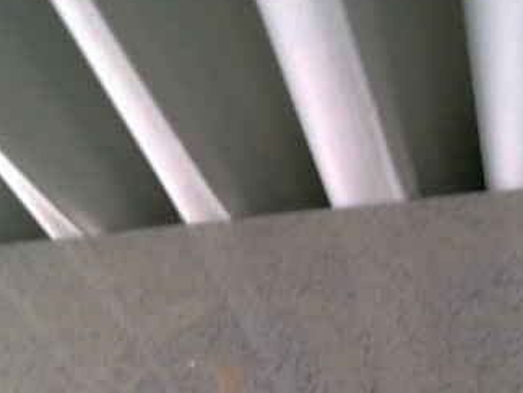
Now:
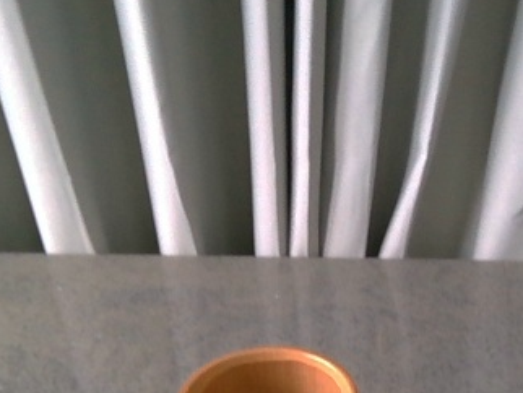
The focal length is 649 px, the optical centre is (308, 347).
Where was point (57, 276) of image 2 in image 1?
[372, 248]
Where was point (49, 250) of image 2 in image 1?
[341, 202]
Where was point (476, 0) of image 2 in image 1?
out of view
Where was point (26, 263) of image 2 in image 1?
[321, 229]
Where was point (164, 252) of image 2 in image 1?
[505, 184]
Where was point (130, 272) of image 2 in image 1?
[472, 228]
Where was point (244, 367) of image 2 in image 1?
out of view
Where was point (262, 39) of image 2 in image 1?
out of view
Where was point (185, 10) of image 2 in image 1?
out of view
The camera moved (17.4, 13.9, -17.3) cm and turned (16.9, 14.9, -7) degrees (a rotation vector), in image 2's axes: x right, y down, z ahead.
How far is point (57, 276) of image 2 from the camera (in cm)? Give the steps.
In image 1: (372, 248)
Lens distortion: small
With the camera's turn undone = (372, 248) rotated by (-16.9, -14.9, 7) degrees = (201, 440)
Disparity in y = 440 - 276 = 164 px
Pixels from centre = 440 - 347 = 93 px
Depth = (focal length * move down - pixels from centre * move ahead) / disparity = (649 * 13.9 - 93 * (-17.3)) / 164 = (9021.1 - (-1608.9)) / 164 = 10630 / 164 = 64.8 cm
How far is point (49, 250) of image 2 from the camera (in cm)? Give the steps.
In image 1: (341, 202)
Lens distortion: small
With the camera's turn undone = (341, 202) rotated by (-16.9, -14.9, 7) degrees = (176, 390)
Disparity in y = 390 - 250 = 140 px
Pixels from centre = 390 - 347 = 43 px
Depth = (focal length * move down - pixels from centre * move ahead) / disparity = (649 * 13.9 - 43 * (-17.3)) / 140 = (9021.1 - (-743.9)) / 140 = 9765 / 140 = 69.8 cm
